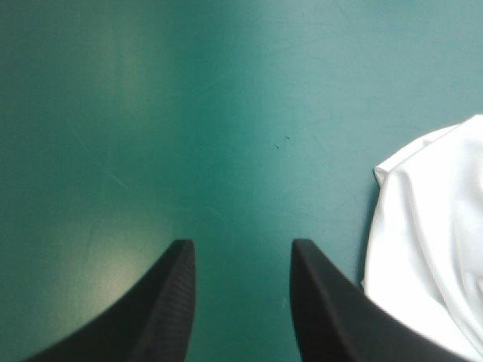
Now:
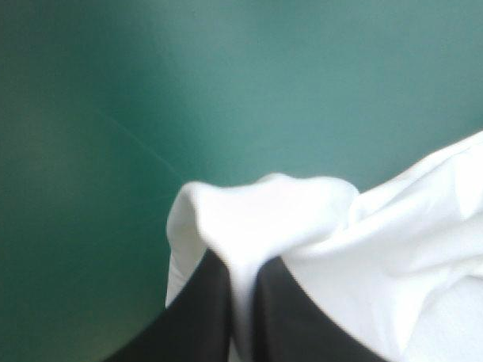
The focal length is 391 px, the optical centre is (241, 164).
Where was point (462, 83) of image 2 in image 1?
out of view
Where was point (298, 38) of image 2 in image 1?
out of view
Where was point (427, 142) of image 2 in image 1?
out of view
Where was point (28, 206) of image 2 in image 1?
[229, 6]
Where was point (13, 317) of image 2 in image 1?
[205, 73]
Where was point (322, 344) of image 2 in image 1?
on the gripper
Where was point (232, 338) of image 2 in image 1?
on the gripper
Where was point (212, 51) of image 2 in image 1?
out of view
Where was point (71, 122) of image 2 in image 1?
out of view
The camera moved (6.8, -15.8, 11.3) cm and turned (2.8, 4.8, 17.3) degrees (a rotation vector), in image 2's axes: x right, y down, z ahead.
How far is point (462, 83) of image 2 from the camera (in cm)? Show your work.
Match in image 1: out of view, so can't triangulate
Depth by eye ≈ 28.3 cm
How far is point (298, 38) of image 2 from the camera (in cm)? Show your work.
Match in image 1: out of view, so can't triangulate
Depth by eye ≈ 30.7 cm
